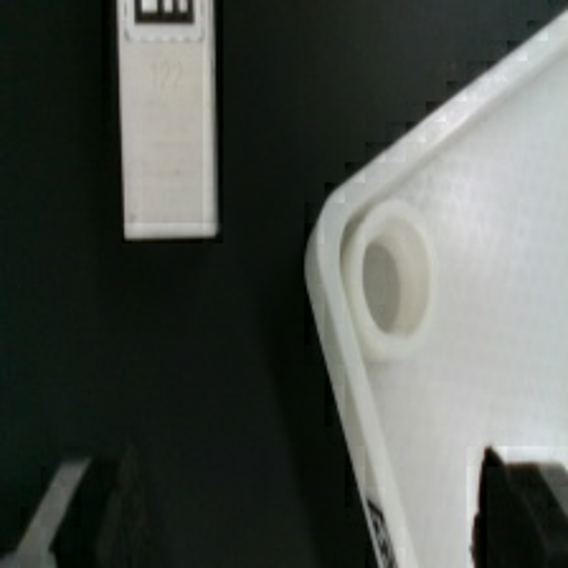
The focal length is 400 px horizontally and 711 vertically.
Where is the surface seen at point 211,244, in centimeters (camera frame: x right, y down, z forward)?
(-3.2, -0.8, 17.0)

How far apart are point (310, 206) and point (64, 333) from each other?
10.5 cm

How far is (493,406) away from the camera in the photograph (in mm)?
176

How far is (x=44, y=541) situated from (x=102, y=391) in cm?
9.8

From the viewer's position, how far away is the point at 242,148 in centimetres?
17.4

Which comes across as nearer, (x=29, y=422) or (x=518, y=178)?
(x=29, y=422)

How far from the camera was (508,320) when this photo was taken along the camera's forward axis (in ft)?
0.590

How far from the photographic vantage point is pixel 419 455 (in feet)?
0.559

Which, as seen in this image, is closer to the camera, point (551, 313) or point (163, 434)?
point (163, 434)

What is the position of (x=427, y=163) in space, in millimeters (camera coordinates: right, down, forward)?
(63, -29, 181)

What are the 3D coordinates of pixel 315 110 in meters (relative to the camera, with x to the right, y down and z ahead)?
(0.012, -0.043, 0.179)

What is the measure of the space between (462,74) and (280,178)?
91mm

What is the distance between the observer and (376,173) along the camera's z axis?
15.3 cm

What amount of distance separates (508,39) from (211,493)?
17.9 centimetres

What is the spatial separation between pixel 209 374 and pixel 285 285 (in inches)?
1.50

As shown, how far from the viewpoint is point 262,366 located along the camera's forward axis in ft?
0.551

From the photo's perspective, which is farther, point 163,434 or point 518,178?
point 518,178

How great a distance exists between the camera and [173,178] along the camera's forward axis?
0.139 meters

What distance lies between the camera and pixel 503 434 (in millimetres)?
175

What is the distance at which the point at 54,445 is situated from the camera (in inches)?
6.20

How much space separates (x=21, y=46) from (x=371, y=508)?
177mm
